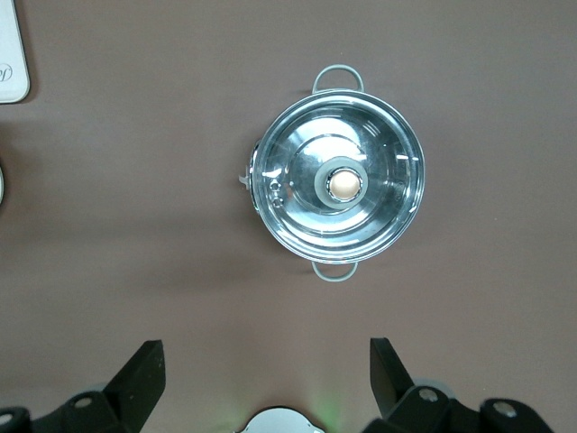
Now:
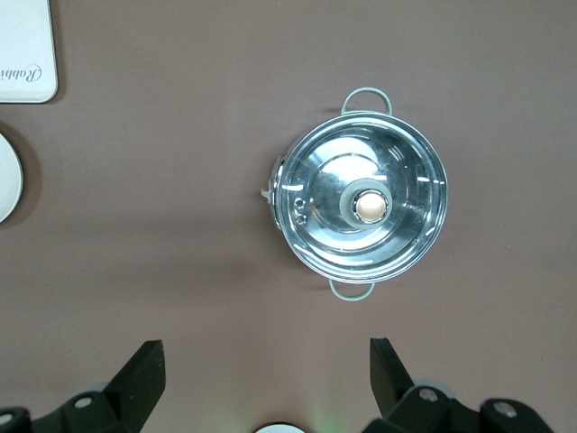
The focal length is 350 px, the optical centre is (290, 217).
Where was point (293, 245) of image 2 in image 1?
[272, 229]
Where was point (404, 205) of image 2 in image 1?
[385, 183]
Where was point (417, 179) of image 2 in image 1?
[396, 156]
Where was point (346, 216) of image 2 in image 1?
[322, 197]
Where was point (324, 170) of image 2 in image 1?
[302, 153]
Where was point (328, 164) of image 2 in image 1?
[306, 146]
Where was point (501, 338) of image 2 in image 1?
[493, 312]
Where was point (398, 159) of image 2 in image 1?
[374, 135]
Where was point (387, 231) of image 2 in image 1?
[369, 211]
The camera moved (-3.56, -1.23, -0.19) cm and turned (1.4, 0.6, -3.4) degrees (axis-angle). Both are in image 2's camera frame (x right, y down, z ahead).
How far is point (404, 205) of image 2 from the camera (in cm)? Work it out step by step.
Same point in image 1: (385, 183)
Lens distortion: small
With the camera's turn undone = (385, 183) rotated by (-1.4, -0.6, 3.4) degrees = (382, 197)
Disparity in x = 382 - 404 = -22 px
Pixels from centre = 382 - 290 = 92 px
Depth = (focal length × move right - pixels from centre × move ahead) / disparity = (350 × (-3.56) - 92 × (-0.19)) / (-22) = (-1246 - (-17.48)) / (-22) = -1228.52 / (-22) = 55.8 cm
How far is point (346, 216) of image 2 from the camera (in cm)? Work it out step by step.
Same point in image 1: (322, 197)
Lens distortion: small
With the camera's turn undone = (322, 197) rotated by (-1.4, -0.6, 3.4) degrees = (319, 207)
Disparity in x = 319 - 346 = -27 px
Pixels from centre = 319 - 290 = 29 px
Depth = (focal length × move right - pixels from centre × move ahead) / disparity = (350 × (-3.56) - 29 × (-0.19)) / (-27) = (-1246 - (-5.51)) / (-27) = -1240.49 / (-27) = 45.9 cm
